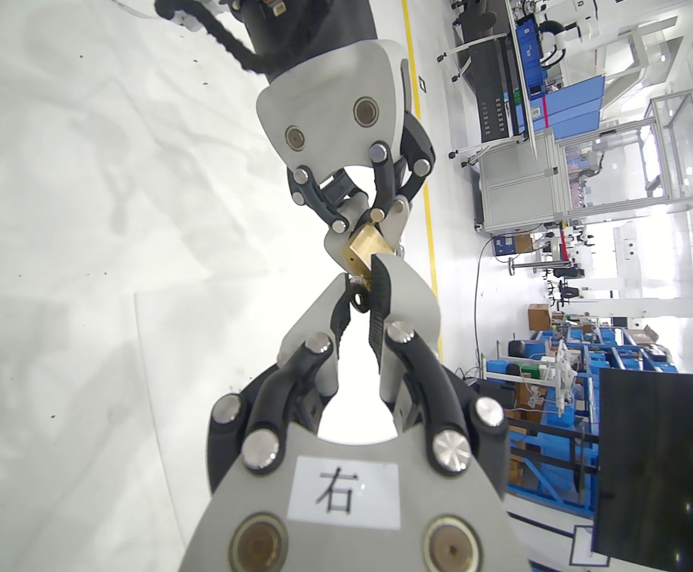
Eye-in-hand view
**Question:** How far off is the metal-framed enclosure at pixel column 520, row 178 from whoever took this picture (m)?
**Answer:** Approx. 2.875 m

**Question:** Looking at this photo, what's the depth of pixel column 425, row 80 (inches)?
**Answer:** Approx. 96.0 in

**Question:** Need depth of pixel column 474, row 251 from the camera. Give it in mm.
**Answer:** Approx. 3108 mm

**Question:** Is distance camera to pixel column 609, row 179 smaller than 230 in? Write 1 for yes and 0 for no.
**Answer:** 1

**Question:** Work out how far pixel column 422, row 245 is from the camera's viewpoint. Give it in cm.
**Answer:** Approx. 217.1 cm

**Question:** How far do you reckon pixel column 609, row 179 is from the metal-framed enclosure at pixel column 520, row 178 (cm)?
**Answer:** Approx. 84.7 cm

